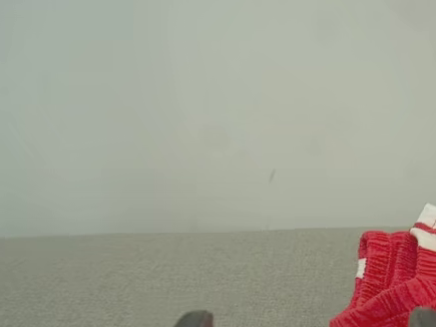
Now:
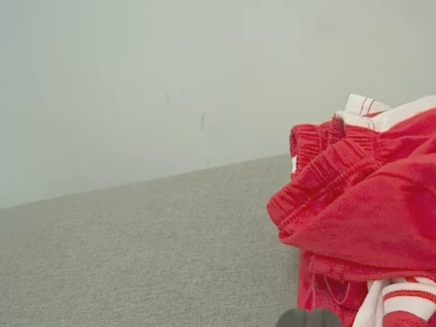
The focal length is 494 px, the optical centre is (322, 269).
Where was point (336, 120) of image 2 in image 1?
[409, 236]
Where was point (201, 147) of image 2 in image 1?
[266, 199]
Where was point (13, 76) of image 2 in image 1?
[102, 109]
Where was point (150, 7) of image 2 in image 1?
[241, 65]
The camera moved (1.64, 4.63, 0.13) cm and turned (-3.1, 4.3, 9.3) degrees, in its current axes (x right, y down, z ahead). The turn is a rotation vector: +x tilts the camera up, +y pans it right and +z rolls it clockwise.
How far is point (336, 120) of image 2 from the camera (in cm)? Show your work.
Match in image 1: (409, 236)
Lens distortion: small
Corrected for the turn = (409, 236) rotated by (3.1, -4.3, -9.3) degrees = (363, 199)
Disparity in y = 199 - 120 = 79 px
Pixels from centre = 199 - 269 = -70 px
Depth = (focal length · move down - pixels from centre · move ahead) / disparity = (494 · 4.63 - (-70) · 0.13) / 79 = (2287.22 - (-9.1)) / 79 = 2296.32 / 79 = 29.1 cm
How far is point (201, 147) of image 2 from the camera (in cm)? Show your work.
Match in image 1: (266, 199)
Lens distortion: small
Corrected for the turn = (266, 199) rotated by (3.1, -4.3, -9.3) degrees = (214, 184)
Disparity in y = 184 - 147 = 37 px
Pixels from centre = 184 - 269 = -85 px
Depth = (focal length · move down - pixels from centre · move ahead) / disparity = (494 · 4.63 - (-85) · 0.13) / 37 = (2287.22 - (-11.05)) / 37 = 2298.27 / 37 = 62.1 cm
